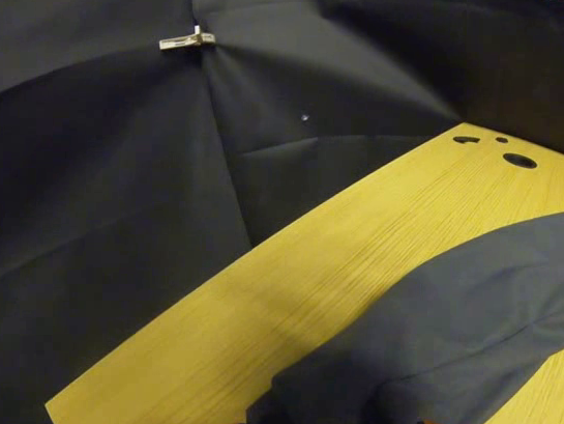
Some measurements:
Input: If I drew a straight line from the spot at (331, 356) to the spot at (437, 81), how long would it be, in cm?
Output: My estimate is 57.5 cm.
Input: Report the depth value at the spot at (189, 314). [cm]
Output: About 23.0 cm.
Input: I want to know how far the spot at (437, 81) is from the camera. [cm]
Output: Its depth is about 52.8 cm.
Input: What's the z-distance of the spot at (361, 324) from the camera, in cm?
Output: 19.1 cm.
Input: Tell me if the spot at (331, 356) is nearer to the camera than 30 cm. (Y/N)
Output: Y
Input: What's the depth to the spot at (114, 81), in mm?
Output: Somewhere near 472 mm.
